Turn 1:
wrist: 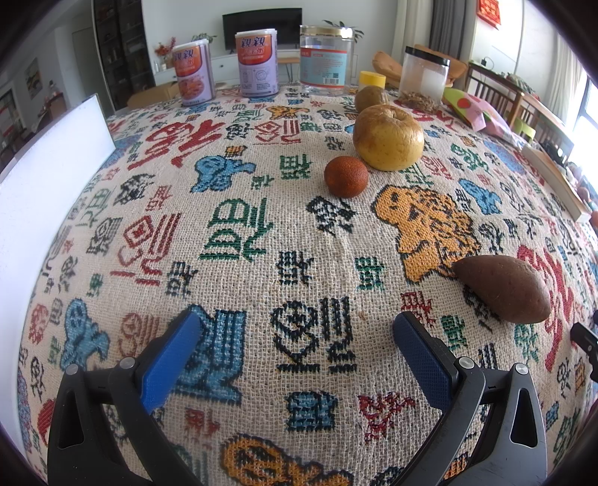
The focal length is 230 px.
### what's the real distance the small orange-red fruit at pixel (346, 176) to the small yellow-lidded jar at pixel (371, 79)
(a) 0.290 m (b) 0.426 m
(a)

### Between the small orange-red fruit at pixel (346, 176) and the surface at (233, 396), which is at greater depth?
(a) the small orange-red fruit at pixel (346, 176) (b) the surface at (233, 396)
(a)

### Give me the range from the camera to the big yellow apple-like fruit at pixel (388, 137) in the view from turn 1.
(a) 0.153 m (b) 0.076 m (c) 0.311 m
(a)

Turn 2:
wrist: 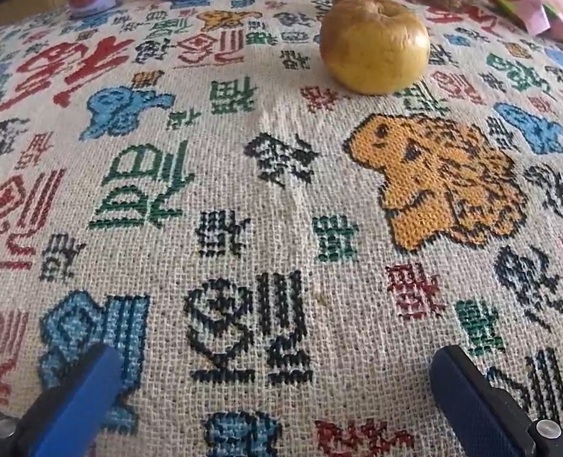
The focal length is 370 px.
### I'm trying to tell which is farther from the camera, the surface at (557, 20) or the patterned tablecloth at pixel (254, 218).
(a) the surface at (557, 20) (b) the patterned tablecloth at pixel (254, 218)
(a)

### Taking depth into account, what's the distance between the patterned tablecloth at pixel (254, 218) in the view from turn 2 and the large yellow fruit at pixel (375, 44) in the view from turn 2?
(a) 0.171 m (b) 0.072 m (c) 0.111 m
(c)

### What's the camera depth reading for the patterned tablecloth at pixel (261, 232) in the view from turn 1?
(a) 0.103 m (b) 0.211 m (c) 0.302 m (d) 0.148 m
(d)

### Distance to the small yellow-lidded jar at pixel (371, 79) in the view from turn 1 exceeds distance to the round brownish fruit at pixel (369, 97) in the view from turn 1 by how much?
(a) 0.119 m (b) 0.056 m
(b)

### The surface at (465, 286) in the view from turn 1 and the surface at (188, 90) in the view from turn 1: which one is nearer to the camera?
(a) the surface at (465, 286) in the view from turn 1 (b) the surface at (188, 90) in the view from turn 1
(a)

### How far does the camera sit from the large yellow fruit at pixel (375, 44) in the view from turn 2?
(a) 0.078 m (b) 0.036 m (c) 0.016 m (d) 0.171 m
(d)

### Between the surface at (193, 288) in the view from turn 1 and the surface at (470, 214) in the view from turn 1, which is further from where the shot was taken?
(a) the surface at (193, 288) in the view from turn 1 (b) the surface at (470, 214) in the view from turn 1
(b)

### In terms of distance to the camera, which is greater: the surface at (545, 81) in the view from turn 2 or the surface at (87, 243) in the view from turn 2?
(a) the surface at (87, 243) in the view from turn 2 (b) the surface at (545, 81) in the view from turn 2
(b)

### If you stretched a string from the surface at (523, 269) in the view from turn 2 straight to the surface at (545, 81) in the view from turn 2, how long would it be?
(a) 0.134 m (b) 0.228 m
(b)

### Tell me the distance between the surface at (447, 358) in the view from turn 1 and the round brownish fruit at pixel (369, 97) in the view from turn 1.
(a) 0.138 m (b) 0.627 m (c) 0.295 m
(c)

